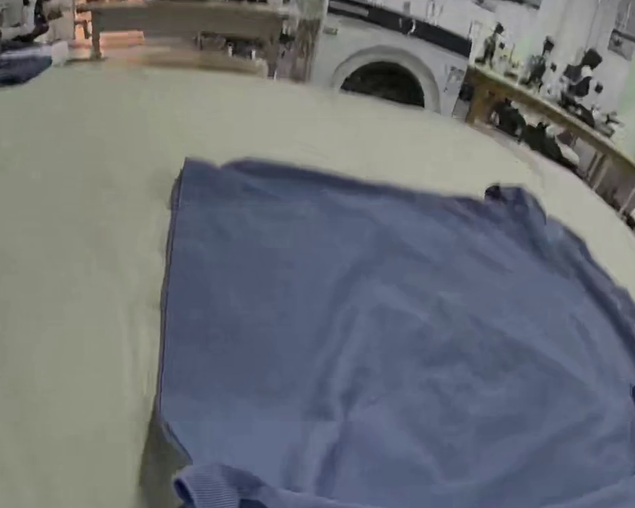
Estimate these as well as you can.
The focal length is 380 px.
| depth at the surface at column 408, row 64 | 137 cm. |
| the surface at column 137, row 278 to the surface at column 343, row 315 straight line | 16 cm. |
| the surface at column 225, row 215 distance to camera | 35 cm. |
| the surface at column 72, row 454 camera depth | 15 cm. |
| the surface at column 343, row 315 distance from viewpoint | 29 cm. |
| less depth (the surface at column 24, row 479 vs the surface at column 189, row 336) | The surface at column 24, row 479. |
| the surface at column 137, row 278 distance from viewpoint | 26 cm. |
